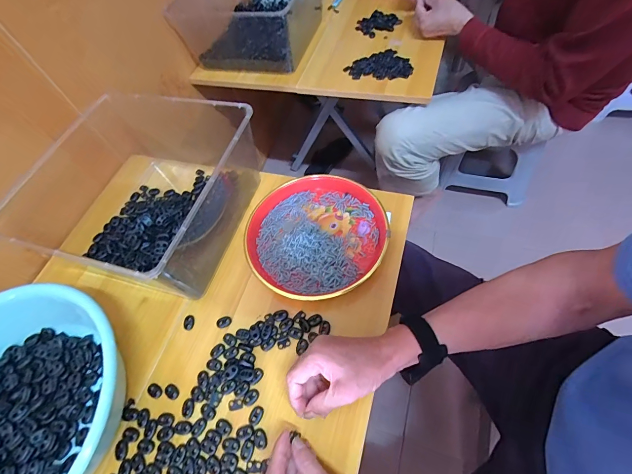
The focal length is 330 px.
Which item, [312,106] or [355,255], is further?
[312,106]

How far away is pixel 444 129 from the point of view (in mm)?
672

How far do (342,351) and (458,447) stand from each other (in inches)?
23.88

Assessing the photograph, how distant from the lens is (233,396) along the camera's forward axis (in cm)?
41.9

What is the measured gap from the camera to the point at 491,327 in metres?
0.372

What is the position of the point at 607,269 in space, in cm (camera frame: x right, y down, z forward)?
(28.1, 3.2, 31.6)

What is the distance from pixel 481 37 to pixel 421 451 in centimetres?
87.5

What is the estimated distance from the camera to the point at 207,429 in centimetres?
40.3

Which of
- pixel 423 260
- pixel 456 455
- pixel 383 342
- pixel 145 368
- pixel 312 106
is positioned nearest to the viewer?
pixel 383 342

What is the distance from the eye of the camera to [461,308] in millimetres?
382

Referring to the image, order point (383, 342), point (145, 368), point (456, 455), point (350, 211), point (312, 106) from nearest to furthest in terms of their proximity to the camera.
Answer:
point (383, 342)
point (145, 368)
point (350, 211)
point (456, 455)
point (312, 106)

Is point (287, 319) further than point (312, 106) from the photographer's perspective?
No

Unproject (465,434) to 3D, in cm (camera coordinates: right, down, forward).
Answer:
(35.1, 46.3, 76.7)

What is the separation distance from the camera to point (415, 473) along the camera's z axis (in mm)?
729

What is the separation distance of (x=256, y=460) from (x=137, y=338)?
0.241 metres

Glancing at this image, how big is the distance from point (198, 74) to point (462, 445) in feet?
3.441

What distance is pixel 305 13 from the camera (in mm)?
809

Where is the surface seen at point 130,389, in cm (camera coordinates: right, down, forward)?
(-24.7, 20.3, 43.6)

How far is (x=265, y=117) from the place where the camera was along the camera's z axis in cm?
110.7

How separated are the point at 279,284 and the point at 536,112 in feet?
2.032

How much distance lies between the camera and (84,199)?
0.591m

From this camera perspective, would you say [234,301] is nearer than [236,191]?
Yes

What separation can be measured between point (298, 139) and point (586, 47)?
843mm
